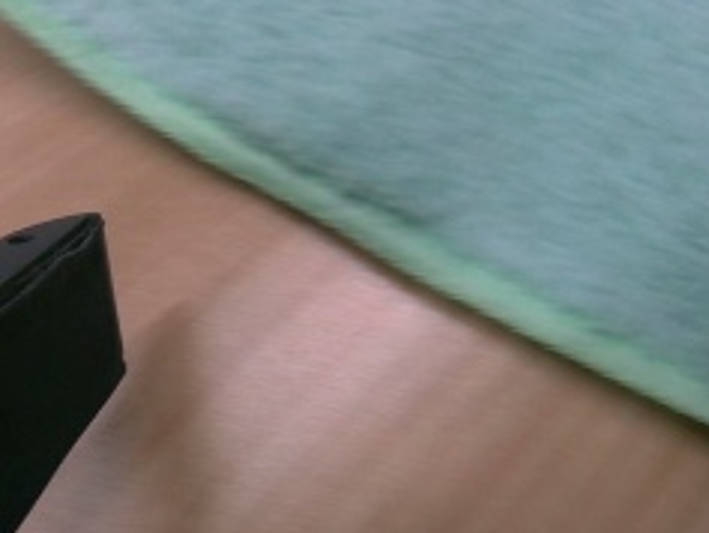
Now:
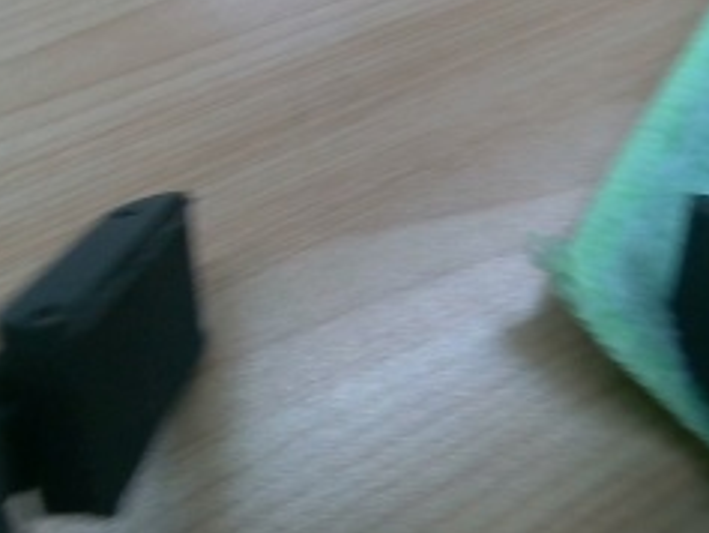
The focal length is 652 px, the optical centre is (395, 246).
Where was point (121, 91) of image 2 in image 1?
out of view
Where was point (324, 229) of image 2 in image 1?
out of view
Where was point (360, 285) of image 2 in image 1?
out of view
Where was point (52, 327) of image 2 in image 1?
on the gripper
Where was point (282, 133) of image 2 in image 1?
out of view
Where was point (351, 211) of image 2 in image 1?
out of view
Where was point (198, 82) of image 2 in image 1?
out of view
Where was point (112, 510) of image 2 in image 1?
on the gripper
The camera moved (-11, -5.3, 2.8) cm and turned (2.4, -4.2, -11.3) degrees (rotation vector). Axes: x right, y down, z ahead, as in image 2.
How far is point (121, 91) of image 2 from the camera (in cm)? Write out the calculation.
Same point in image 1: out of view, so can't triangulate
Estimated depth ~ 12.3 cm
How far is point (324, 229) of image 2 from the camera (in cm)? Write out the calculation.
Same point in image 1: out of view, so can't triangulate
Estimated depth ~ 11.1 cm
